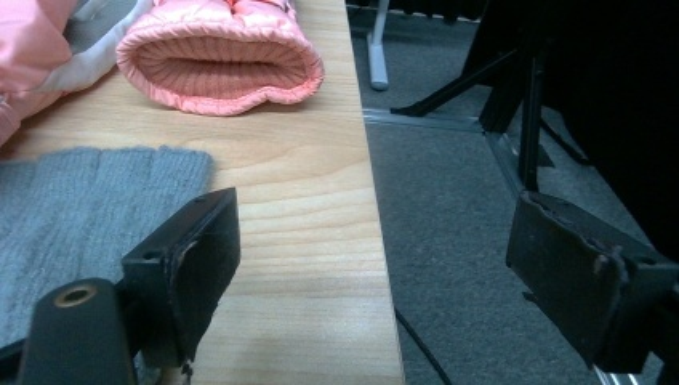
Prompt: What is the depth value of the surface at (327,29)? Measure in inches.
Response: 11.5 inches, roughly.

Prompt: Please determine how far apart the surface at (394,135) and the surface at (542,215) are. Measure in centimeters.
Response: Roughly 113.1 centimeters in a straight line.

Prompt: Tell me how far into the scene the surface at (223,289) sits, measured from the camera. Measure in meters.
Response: I'd estimate 0.085 meters.

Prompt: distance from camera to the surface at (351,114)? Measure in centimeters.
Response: 21.1 centimeters, roughly.

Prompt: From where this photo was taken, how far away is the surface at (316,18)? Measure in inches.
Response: That's 12.0 inches.

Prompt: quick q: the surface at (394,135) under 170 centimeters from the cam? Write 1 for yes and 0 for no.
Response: 1

